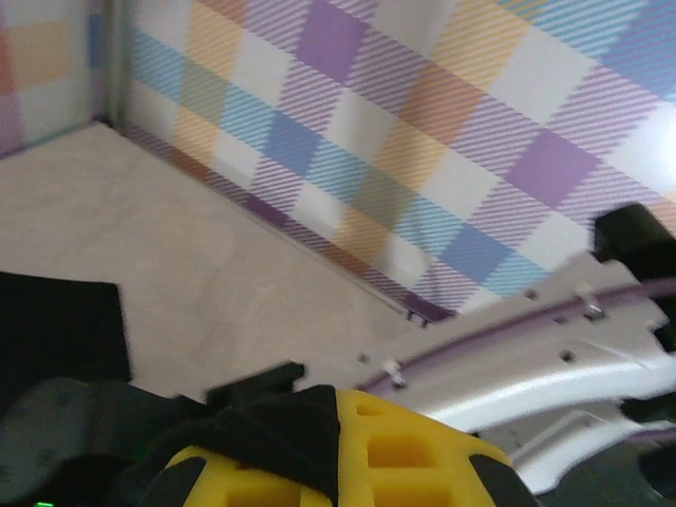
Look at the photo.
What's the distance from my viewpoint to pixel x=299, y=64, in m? 0.608 m from the camera.
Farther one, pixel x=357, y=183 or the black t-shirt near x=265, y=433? Pixel x=357, y=183 lies farther out.
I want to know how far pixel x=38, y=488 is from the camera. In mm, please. Looks like 179 mm.
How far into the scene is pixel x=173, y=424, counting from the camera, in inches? 8.8 in, roughly.
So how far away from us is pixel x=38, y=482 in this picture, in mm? Pixel x=38, y=482 sits about 181 mm away.
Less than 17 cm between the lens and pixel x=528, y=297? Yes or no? No.
